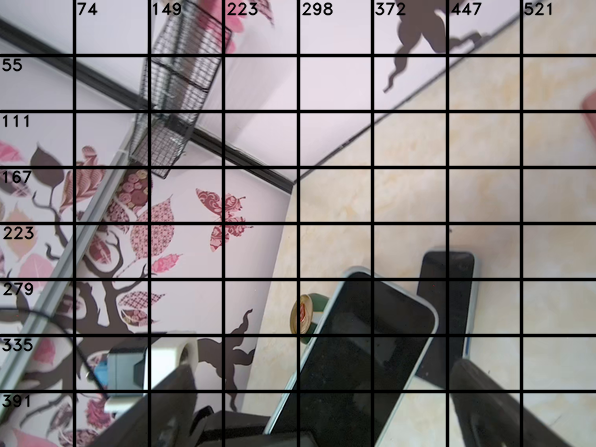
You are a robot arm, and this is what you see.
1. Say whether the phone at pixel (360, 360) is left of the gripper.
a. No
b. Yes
a
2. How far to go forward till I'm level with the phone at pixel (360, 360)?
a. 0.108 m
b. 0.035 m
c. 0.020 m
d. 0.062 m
d
